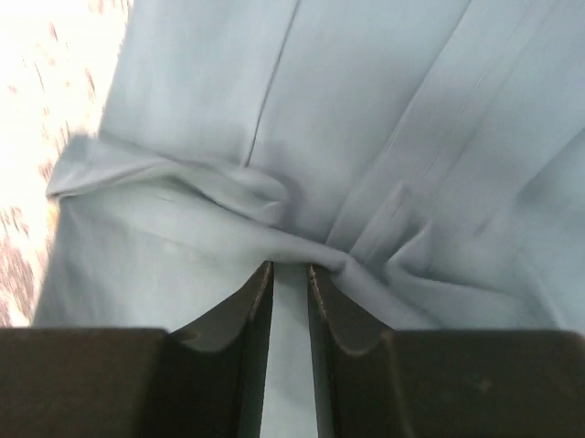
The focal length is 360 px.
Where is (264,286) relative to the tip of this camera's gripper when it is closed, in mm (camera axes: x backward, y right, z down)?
(27, -8, 2)

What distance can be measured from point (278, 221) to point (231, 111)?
0.058m

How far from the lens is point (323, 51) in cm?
15.1

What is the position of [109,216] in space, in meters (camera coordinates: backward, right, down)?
(-0.201, -0.104, -0.004)

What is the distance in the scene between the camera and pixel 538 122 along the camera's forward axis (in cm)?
12.1

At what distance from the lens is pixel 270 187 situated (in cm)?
16.3

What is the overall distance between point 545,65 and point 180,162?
0.508 ft

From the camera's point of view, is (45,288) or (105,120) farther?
(45,288)

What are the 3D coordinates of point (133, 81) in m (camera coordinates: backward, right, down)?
(-0.193, -0.086, -0.077)

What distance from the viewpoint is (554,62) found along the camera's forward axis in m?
0.117

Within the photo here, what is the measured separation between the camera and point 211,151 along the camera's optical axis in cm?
17.9

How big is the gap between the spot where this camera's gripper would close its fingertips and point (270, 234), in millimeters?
19

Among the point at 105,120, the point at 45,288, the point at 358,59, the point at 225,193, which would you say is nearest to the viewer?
the point at 358,59

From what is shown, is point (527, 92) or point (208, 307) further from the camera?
point (208, 307)

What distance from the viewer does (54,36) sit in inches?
8.74

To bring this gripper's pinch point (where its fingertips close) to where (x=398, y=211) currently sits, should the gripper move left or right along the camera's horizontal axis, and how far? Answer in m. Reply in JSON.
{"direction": "right", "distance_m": 0.043}

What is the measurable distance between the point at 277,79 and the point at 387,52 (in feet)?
0.158

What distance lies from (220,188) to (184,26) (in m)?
0.083

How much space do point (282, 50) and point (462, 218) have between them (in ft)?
0.340

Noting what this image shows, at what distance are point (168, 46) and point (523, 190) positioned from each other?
6.82 inches

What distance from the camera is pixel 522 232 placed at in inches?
5.06

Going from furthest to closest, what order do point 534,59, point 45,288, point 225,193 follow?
point 45,288 → point 225,193 → point 534,59

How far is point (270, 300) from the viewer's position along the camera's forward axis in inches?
5.57

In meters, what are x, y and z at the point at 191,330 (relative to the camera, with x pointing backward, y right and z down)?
(-0.078, -0.022, 0.024)

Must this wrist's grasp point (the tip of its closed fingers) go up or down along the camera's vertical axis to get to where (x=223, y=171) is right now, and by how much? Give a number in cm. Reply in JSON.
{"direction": "up", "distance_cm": 4.4}

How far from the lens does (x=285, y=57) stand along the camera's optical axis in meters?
0.158

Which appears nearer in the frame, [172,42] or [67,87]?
[172,42]
